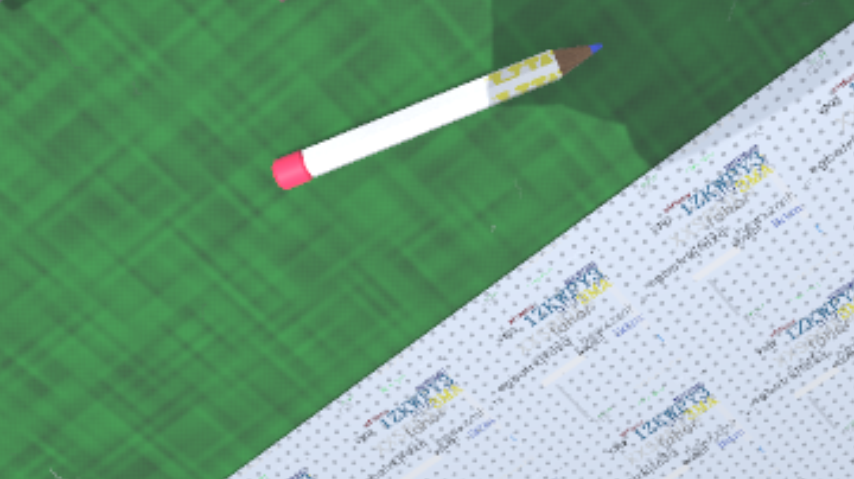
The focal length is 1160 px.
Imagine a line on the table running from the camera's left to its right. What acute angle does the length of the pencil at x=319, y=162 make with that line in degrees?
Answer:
23 degrees.
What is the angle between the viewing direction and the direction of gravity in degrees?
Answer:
29 degrees.
